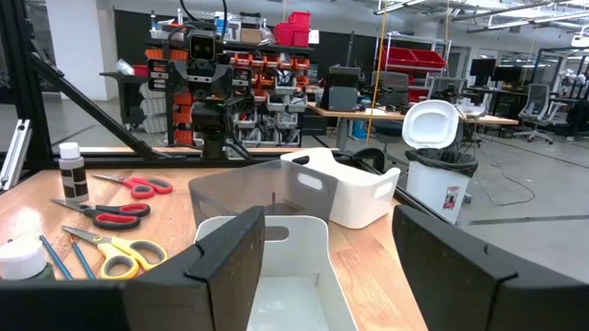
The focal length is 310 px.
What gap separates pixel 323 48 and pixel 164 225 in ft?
13.400

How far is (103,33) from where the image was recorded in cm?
397.3

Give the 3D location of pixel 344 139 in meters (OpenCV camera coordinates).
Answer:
(0.459, -0.233, 2.797)

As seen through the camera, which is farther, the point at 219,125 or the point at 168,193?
the point at 219,125

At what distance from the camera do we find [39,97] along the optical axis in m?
0.621

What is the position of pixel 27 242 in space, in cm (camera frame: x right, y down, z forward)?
(-21.7, 6.2, 24.8)

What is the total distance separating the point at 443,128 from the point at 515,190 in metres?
1.648

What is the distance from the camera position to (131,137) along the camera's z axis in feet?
2.251

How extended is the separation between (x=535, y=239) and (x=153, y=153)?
2.665 meters

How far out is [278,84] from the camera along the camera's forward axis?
7.526 ft

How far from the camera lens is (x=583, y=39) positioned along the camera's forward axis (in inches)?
185.75

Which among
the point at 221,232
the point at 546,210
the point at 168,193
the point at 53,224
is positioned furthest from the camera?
the point at 546,210

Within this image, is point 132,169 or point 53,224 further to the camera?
point 132,169

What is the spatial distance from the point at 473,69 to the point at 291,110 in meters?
3.980

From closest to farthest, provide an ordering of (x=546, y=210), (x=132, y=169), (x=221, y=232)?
(x=221, y=232), (x=132, y=169), (x=546, y=210)

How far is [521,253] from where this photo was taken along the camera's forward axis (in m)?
2.032

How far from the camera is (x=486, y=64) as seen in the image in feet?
15.806

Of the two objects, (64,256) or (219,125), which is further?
(219,125)

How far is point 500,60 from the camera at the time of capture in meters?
4.900

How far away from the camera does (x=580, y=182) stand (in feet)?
11.621

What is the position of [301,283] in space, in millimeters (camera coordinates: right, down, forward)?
(8, 136, 355)

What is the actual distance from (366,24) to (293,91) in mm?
2728

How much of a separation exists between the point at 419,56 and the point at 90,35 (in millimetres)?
4421
